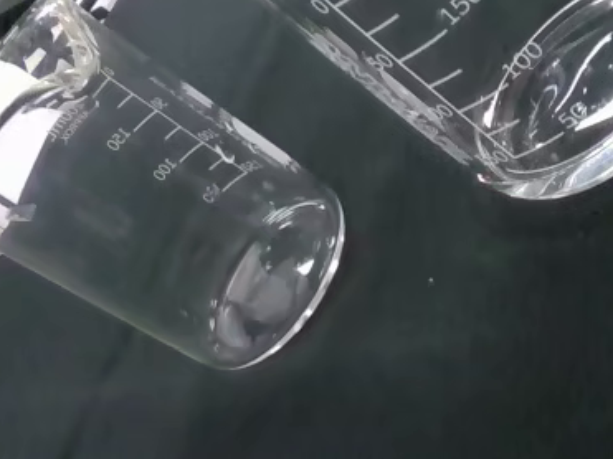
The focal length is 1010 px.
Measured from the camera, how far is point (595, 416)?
18.0 cm

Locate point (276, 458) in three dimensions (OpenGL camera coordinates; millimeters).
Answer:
(-7, -56, -247)

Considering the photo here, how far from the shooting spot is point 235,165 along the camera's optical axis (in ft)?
0.88

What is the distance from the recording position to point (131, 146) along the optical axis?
24.8 centimetres

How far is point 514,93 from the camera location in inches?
7.97

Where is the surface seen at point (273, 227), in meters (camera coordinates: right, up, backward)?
(-0.009, 0.001, -0.281)

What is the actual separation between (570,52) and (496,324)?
0.06 meters

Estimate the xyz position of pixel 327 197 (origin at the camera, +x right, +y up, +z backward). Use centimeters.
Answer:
(0.6, 0.9, -28.8)

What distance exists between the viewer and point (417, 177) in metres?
0.27

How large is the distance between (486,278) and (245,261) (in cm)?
8.1

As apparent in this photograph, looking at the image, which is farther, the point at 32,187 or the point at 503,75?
the point at 32,187

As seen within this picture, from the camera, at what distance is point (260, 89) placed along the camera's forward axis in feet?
1.25

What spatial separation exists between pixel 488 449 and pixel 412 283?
0.185 feet

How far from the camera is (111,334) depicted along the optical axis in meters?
0.37

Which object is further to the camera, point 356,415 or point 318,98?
point 318,98

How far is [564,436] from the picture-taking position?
0.602 feet

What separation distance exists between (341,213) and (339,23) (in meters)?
0.10

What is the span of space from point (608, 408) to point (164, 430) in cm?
15.4

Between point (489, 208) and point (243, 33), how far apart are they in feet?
0.73

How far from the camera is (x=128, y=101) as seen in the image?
0.24 meters

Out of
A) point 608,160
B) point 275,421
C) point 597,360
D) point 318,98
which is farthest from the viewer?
point 318,98

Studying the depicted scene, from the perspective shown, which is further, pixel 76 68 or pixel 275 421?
pixel 275 421

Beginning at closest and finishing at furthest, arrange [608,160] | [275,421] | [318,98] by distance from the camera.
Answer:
[608,160] → [275,421] → [318,98]
